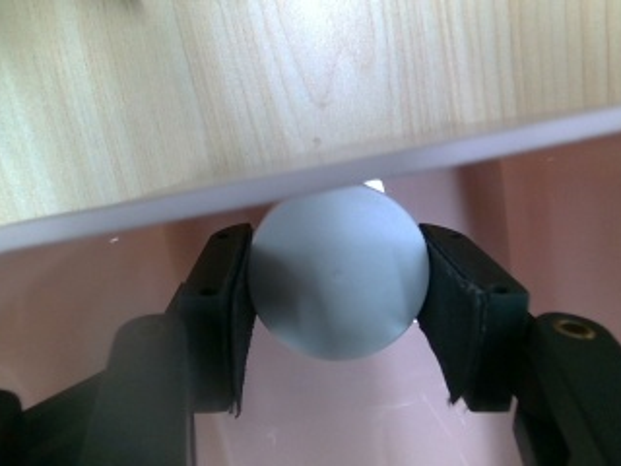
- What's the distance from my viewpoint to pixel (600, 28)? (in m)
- Roughly 0.172 m.
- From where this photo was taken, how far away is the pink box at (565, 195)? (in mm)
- Roughly 178 mm.
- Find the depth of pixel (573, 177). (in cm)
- Roughly 17.4 cm.
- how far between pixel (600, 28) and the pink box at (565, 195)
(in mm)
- Roughly 68 mm.
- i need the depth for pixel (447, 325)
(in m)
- Roughly 0.084 m.
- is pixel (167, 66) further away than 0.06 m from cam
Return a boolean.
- True
